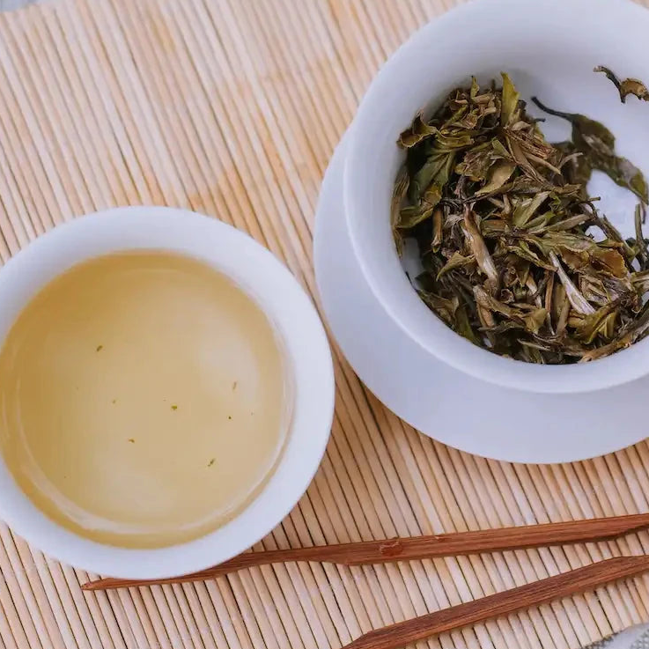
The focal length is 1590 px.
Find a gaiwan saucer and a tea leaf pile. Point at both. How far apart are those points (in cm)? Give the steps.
Gaiwan saucer: at (480, 398), depth ≈ 39.7 cm
Tea leaf pile: at (533, 229), depth ≈ 39.8 cm
Difference in the image plane ≈ 4.4 cm
Depth difference = 39.8 - 39.7 = 0.1 cm
Total distance = sqrt(difference in the image plane^2 + depth difference^2) = sqrt(4.4^2 + 0.1^2) = 4.4 cm
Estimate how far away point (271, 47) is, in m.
0.43
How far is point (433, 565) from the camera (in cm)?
41.9
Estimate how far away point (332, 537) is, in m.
0.42
